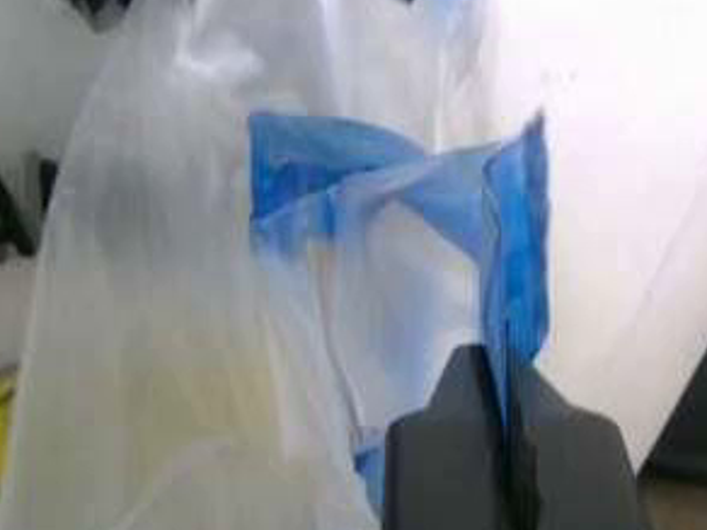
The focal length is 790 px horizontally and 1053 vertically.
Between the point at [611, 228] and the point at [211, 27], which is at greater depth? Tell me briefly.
the point at [611, 228]

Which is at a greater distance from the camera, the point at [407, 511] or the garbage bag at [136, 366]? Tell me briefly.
The garbage bag at [136, 366] is further away.

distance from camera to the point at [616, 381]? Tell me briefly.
Close to 23.0 inches.

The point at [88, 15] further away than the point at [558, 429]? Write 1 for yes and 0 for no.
1

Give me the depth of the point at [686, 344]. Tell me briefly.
About 24.0 inches from the camera.

